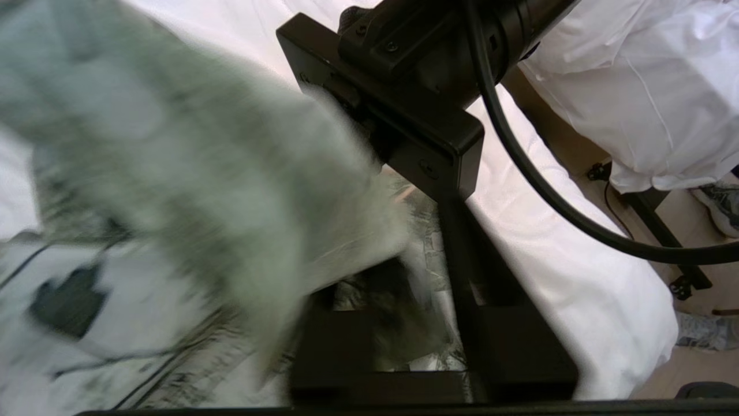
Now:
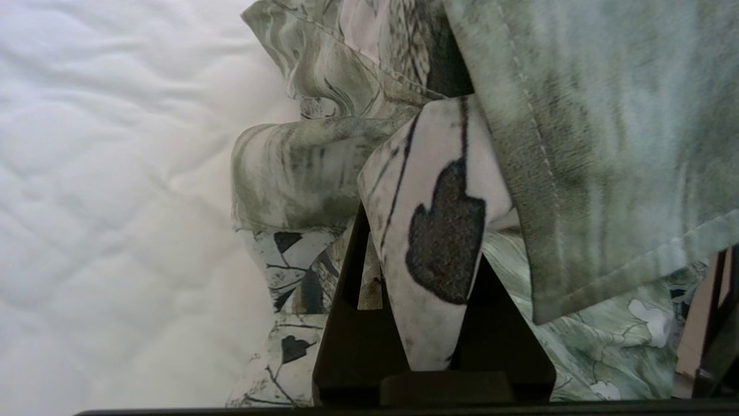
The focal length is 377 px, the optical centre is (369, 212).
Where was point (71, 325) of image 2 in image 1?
out of view
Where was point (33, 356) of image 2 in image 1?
out of view
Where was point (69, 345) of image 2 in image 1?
out of view
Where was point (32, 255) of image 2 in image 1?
out of view
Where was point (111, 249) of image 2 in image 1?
out of view
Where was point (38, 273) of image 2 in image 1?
out of view
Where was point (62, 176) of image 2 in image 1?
out of view
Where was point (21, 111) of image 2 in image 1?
out of view
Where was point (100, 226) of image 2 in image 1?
out of view
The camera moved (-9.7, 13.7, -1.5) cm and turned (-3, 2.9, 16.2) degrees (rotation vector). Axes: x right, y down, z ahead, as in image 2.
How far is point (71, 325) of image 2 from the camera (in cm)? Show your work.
In image 1: out of view, so can't triangulate
Estimated depth ≈ 23.3 cm
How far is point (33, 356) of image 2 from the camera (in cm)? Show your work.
In image 1: out of view, so can't triangulate
Estimated depth ≈ 22.4 cm
